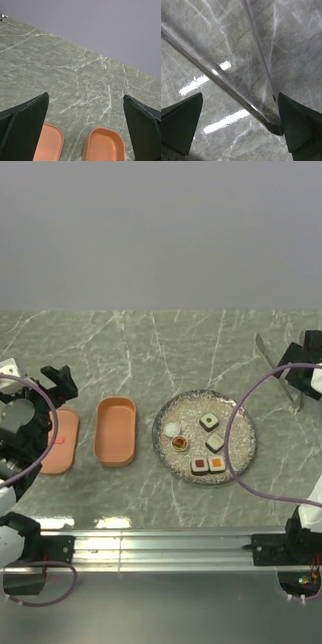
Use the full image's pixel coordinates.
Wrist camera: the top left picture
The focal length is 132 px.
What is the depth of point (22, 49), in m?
0.454
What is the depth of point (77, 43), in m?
0.592
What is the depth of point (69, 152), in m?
0.323
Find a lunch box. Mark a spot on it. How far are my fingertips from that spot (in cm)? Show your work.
Where the fingertips would meet: at (85, 97), depth ≈ 14.9 cm
Lunch box: at (104, 147), depth ≈ 36.1 cm
Forward = object depth - fingertip depth = 36.1 - 14.9 = 21.2 cm
Right of the fingertips ≈ 4.5 cm
Down from the fingertips ≈ 16.6 cm
Distance = √(forward² + right² + down²) = √(21.2² + 4.5² + 16.6²) = 27.3 cm
